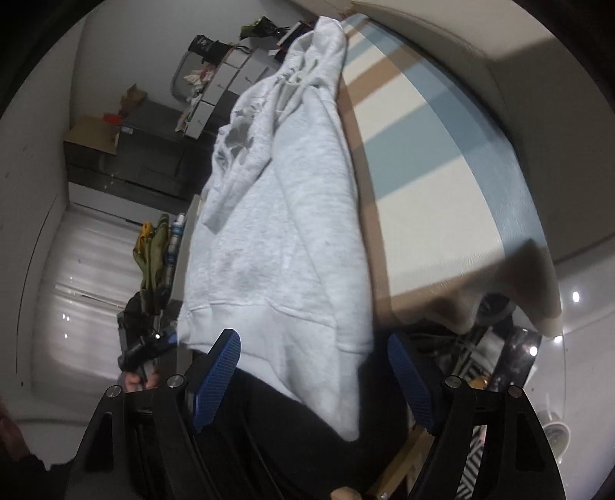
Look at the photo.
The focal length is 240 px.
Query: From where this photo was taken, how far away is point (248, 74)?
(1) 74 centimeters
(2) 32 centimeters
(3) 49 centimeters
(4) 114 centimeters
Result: (4) 114 centimeters
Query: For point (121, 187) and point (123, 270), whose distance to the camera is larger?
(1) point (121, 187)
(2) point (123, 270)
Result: (2) point (123, 270)
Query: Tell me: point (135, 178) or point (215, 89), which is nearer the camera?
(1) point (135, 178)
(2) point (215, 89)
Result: (2) point (215, 89)
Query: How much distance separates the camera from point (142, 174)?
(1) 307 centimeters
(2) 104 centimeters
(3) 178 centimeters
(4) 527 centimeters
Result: (3) 178 centimeters
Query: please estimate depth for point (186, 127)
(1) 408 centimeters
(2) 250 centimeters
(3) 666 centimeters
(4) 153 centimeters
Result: (4) 153 centimeters
